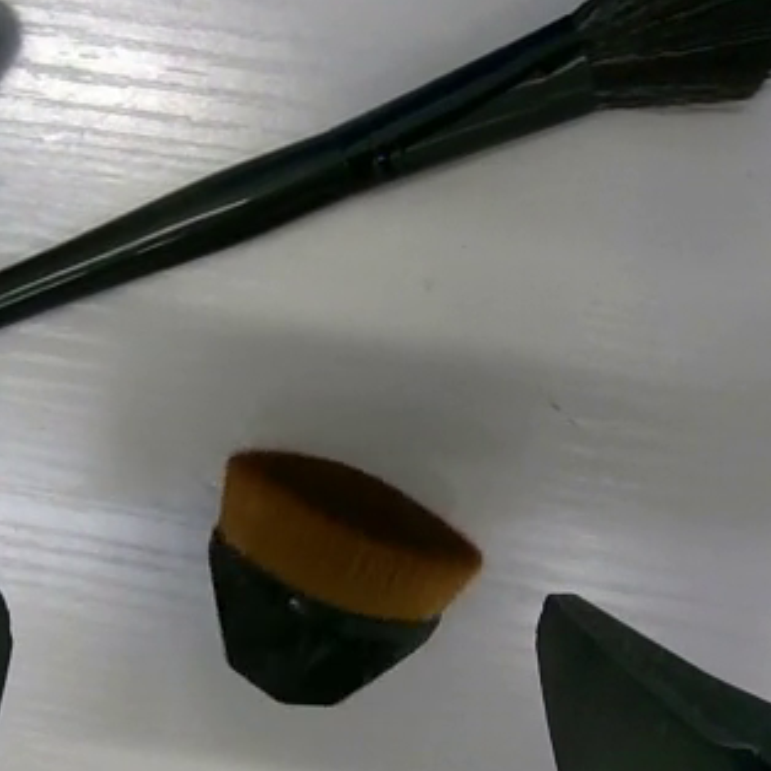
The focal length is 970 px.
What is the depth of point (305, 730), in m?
0.200
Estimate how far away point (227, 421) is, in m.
0.177
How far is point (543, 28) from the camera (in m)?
0.149
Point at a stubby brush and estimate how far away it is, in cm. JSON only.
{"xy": [337, 573], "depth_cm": 15.8}
